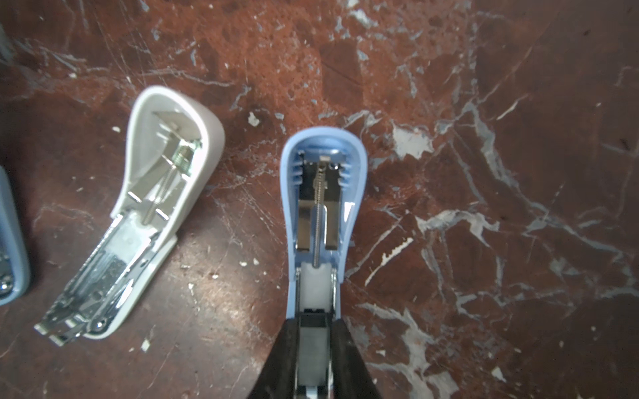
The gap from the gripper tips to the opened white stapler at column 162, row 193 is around 7.8 cm.
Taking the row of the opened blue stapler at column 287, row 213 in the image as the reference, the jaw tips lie below it.
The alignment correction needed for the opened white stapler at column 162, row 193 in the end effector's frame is 5.6 cm left and 5.1 cm up.
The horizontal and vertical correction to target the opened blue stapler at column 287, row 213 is 0.8 cm left and 4.5 cm up.
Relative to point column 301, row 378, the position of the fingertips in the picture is higher.
